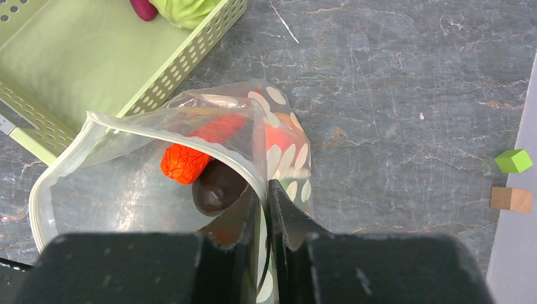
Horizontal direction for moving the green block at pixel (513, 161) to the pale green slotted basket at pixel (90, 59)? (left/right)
left
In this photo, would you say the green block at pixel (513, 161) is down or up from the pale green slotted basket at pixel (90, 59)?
down
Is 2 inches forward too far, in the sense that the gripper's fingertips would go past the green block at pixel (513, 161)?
no
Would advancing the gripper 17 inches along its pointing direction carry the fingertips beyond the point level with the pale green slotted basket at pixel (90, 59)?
yes
